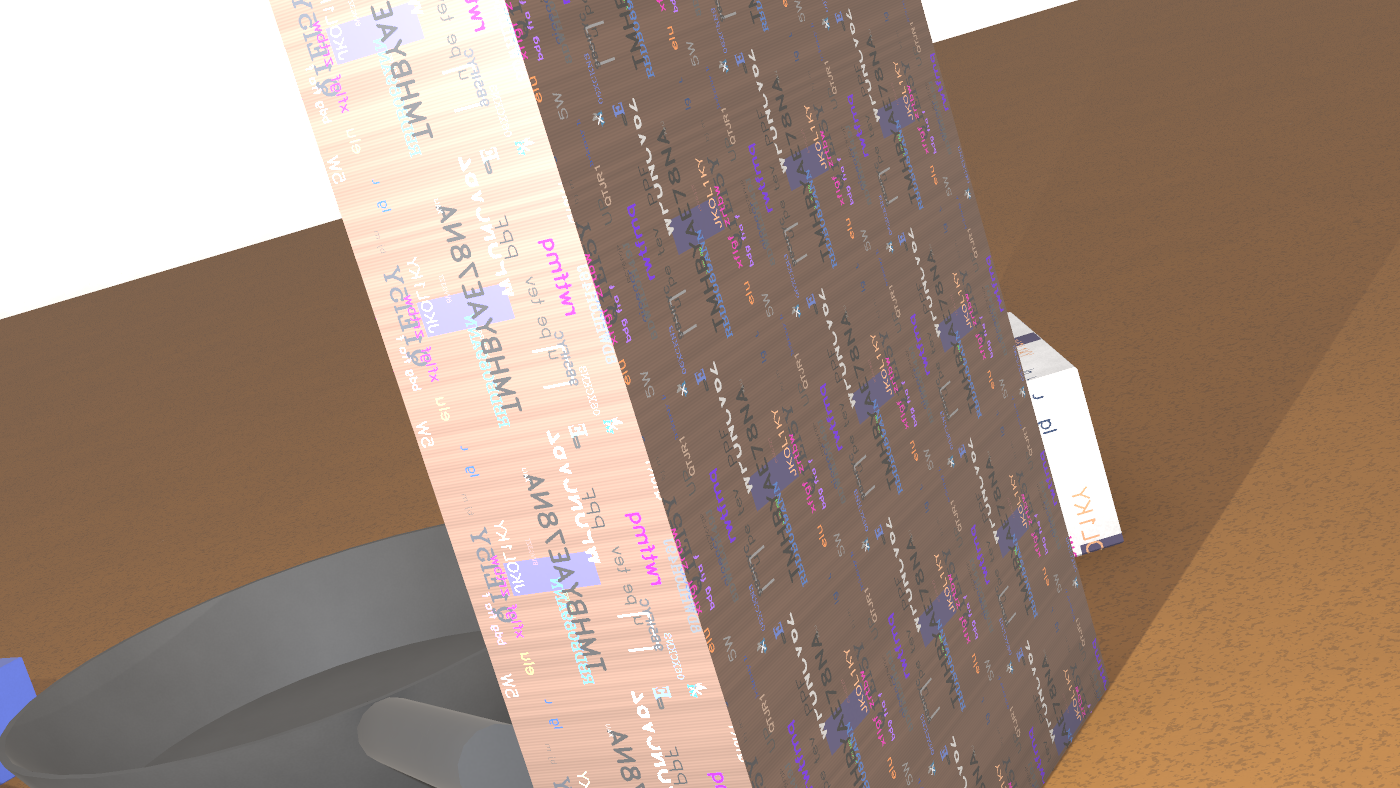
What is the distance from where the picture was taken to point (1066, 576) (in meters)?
0.63

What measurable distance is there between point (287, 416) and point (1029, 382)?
38.77 inches

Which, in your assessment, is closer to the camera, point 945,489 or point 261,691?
point 945,489

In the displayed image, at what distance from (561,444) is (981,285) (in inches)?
7.70

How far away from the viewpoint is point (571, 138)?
437mm

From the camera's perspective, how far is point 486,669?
0.72 metres

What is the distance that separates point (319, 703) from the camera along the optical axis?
0.86 meters

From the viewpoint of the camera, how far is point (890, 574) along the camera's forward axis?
531 mm

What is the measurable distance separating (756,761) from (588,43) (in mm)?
157

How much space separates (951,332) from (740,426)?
0.12m

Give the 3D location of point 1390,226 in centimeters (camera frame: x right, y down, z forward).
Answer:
(36.7, -8.9, 114.0)

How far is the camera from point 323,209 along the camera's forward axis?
3.53 metres

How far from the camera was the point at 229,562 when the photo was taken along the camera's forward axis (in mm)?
1192

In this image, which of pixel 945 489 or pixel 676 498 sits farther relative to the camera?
pixel 945 489

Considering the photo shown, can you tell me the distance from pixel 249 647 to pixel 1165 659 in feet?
1.37

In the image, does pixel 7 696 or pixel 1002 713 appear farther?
pixel 7 696

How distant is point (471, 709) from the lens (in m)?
0.72

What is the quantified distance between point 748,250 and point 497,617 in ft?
0.33

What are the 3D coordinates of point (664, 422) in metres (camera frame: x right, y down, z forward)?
(-0.007, 0.006, 0.451)

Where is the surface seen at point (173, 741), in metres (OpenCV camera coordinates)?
(-0.213, 0.140, 0.867)

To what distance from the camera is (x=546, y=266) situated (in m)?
0.44

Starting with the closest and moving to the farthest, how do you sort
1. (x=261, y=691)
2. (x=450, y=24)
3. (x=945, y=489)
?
(x=450, y=24), (x=945, y=489), (x=261, y=691)

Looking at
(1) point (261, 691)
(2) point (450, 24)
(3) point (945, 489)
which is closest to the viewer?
(2) point (450, 24)
